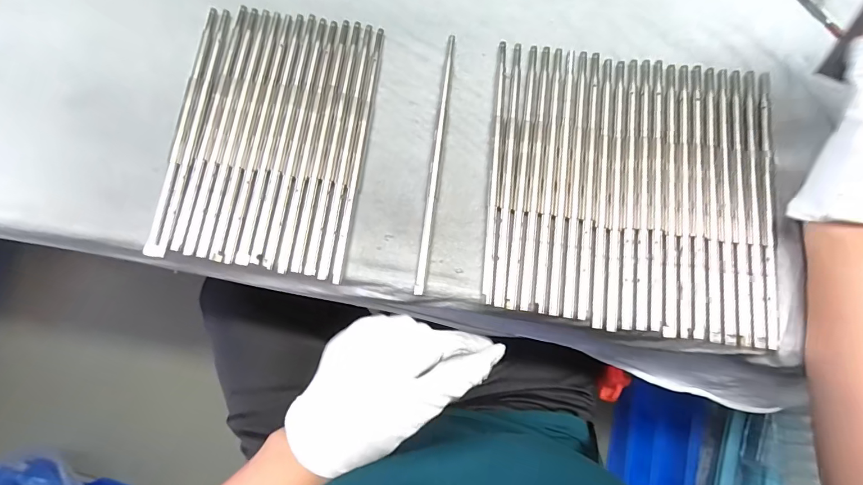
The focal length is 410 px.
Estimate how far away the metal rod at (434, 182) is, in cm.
31.7
